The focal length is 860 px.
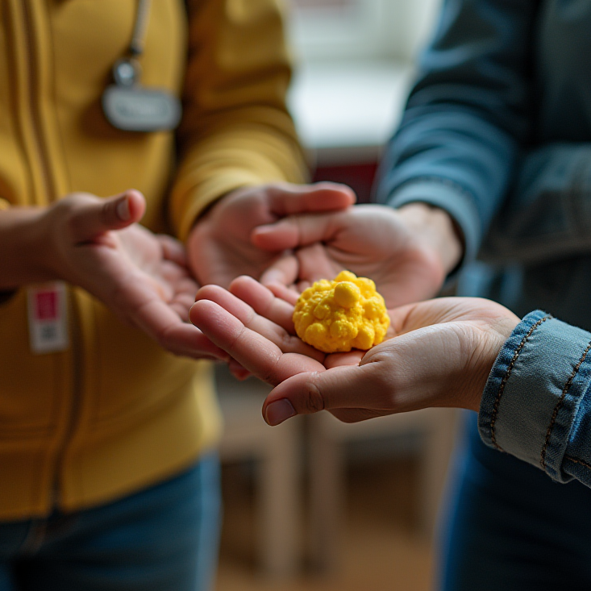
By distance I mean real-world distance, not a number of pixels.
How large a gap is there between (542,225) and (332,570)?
161 cm

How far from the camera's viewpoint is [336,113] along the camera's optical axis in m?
2.38

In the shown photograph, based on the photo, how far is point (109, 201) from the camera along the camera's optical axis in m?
0.81

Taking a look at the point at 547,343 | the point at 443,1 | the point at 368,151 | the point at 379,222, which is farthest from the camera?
the point at 368,151

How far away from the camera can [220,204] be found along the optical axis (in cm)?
99

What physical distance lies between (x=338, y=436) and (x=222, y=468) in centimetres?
55

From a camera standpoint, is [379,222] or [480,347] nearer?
[480,347]

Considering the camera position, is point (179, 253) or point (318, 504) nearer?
point (179, 253)

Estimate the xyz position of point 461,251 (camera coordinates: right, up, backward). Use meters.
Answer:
(0.20, 0.05, -1.02)

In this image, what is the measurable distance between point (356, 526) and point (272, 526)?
34 cm

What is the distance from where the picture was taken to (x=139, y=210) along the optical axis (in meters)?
0.81

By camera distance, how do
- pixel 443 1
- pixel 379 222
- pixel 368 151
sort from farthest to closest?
pixel 368 151, pixel 443 1, pixel 379 222

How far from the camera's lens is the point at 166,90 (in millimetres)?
1026

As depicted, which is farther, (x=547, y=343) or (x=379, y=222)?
(x=379, y=222)

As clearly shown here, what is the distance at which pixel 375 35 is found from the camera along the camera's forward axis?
2952 mm

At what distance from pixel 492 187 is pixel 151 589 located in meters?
0.63

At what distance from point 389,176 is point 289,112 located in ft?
0.52

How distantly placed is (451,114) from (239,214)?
0.32 metres

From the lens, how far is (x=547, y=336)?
719 millimetres

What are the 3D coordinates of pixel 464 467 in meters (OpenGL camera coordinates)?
(0.21, -0.22, -1.08)

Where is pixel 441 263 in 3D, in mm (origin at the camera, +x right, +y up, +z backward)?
(166, 37, -971)

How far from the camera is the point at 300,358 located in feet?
2.57

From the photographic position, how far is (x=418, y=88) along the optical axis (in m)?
1.15
